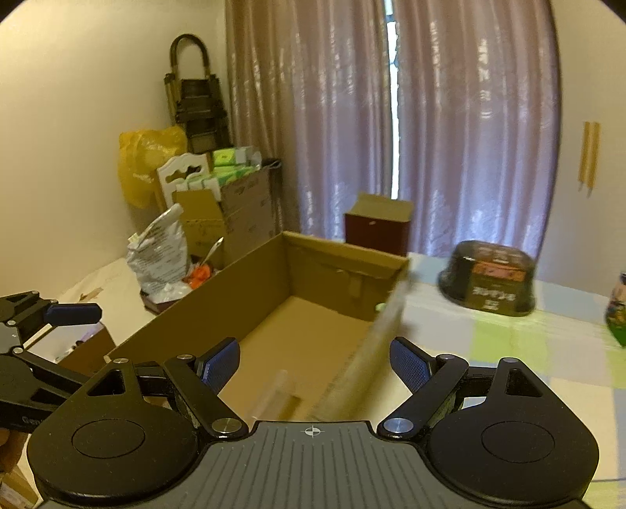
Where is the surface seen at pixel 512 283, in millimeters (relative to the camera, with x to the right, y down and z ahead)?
(349, 21, 421)

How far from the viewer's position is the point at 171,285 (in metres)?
0.978

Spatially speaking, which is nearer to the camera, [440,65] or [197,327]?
[197,327]

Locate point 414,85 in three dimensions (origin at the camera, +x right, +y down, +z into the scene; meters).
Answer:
(0.493, -0.883, 1.124)

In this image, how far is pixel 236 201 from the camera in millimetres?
1135

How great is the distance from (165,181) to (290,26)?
3.550 feet

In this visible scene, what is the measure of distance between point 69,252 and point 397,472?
1.605 meters

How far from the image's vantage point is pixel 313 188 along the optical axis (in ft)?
5.391

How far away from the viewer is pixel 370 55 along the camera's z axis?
1118mm

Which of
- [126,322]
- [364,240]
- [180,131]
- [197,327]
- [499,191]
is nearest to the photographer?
[197,327]

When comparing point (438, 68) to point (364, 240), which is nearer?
point (364, 240)

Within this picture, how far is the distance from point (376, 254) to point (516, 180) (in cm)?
118.4

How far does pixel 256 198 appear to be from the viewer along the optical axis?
127.9 centimetres

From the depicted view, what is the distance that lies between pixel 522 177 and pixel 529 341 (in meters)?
1.072

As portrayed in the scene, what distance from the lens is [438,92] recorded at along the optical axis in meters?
1.081

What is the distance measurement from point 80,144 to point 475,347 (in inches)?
64.92

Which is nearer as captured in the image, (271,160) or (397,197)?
(397,197)

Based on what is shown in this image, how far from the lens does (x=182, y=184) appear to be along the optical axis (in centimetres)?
108.9

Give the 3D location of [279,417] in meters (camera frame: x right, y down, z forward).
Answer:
(-0.038, 0.179, 0.324)

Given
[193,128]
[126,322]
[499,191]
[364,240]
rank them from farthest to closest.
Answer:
1. [193,128]
2. [499,191]
3. [126,322]
4. [364,240]

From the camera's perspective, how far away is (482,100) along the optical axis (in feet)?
3.275

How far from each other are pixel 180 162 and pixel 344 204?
35.77 inches

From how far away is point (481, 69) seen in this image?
91.9 cm
